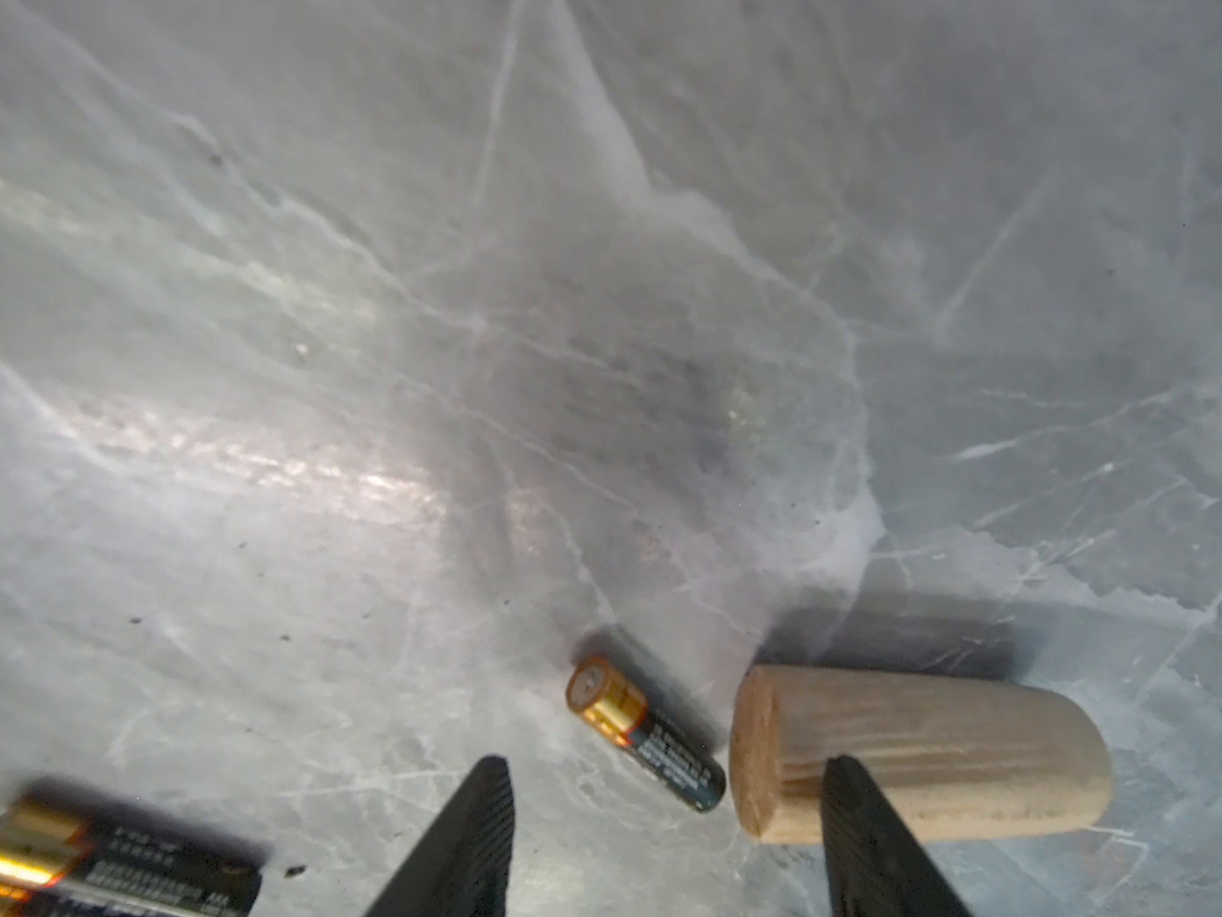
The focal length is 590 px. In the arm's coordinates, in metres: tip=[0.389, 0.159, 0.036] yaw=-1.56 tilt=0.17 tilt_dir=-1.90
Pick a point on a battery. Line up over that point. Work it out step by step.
Battery: at (605, 699)
Spot straight below the gripper: (655, 692)
Offset right in the image ≈ -0.009 m
Offset up in the image ≈ 0.002 m
Image right, in the arm's axes = (cos(yaw), sin(yaw)) = (cos(-1.56), sin(-1.56)) = (0.011, -1.000)
Image up, in the arm's axes = (-sin(yaw), cos(yaw)) = (1.000, 0.011)
Move = offset right × image right + offset up × image up = -0.009 × (0.011, -1.000) + 0.002 × (1.000, 0.011) = (0.002, 0.009) m
Target = tip + move = (0.389, 0.159) + (0.002, 0.009) = (0.391, 0.168) m
Length of the move = √(0.002² + 0.009²) = 0.009 m
Lined up already (within 0.02 m)? 0.009 < 0.02, so yes
